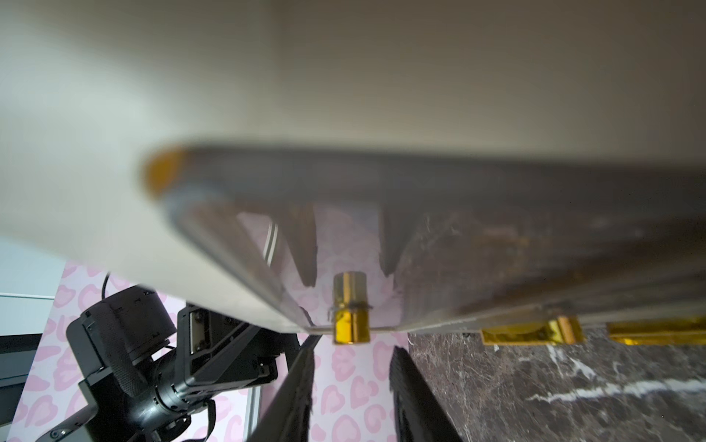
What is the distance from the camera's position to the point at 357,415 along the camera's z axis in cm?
63.5

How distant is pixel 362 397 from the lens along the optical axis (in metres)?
0.649

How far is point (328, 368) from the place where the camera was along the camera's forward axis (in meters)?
0.665

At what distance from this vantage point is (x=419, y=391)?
0.071m

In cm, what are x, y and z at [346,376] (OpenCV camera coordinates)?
(-1.0, 38.6, 66.2)

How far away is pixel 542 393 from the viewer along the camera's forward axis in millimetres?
247

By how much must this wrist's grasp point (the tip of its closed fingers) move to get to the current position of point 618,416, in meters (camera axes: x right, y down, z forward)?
(0.198, 0.084, 0.087)

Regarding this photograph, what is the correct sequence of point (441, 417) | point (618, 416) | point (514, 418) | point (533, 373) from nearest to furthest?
point (441, 417) → point (618, 416) → point (533, 373) → point (514, 418)

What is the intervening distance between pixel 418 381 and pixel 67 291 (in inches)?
39.11

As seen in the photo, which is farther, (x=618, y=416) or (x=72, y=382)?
(x=72, y=382)

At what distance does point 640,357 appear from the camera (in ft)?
0.561

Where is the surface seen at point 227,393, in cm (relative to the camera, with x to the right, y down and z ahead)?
(-31.1, 40.7, 62.8)

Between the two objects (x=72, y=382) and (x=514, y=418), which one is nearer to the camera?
(x=514, y=418)

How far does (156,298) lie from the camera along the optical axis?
10.03 inches

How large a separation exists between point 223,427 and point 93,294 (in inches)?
19.10

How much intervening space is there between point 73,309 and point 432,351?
3.005 feet

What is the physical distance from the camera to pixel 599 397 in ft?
0.643

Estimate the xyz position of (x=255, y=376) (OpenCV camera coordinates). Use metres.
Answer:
(-0.085, 0.129, 0.222)

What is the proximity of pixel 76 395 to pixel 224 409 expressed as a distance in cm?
35.3

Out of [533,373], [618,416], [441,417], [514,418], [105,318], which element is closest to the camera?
[441,417]

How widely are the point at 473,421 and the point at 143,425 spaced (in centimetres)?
40.4

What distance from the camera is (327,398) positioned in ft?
2.108

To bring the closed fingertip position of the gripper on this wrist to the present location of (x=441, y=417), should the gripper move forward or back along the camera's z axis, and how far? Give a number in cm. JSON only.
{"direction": "back", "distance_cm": 3.2}

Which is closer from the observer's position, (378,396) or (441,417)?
(441,417)

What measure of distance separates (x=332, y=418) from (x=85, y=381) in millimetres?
562

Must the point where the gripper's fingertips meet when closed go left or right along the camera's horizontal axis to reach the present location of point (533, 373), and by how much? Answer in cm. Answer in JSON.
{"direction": "right", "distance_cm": 19.2}

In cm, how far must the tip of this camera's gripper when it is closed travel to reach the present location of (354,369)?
65.7
